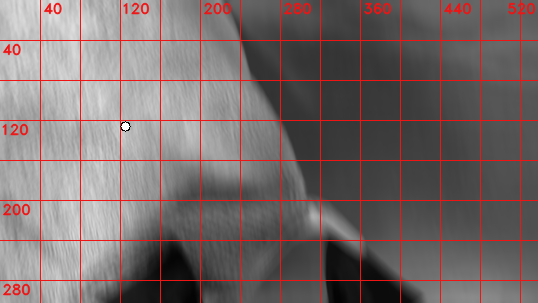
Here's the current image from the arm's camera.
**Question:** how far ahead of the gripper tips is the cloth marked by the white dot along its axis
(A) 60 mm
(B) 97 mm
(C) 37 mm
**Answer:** (C) 37 mm

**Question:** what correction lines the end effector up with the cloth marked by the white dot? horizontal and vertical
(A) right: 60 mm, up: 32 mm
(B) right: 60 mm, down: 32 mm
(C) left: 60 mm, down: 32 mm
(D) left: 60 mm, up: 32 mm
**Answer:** (D) left: 60 mm, up: 32 mm

